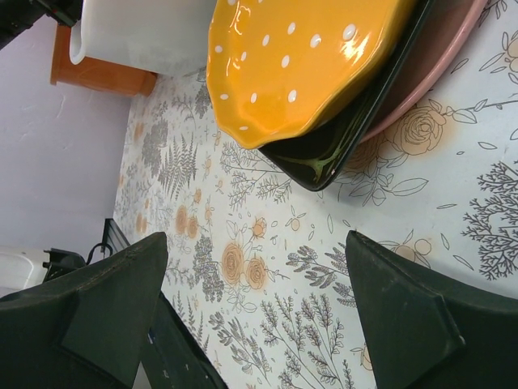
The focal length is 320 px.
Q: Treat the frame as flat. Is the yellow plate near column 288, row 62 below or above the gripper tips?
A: above
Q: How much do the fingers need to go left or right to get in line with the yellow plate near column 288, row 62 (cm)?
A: 2 right
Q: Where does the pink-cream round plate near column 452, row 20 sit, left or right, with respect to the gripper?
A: right
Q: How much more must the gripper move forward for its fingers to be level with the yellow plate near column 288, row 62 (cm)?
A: 12
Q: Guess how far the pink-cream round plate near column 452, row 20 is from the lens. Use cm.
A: 15
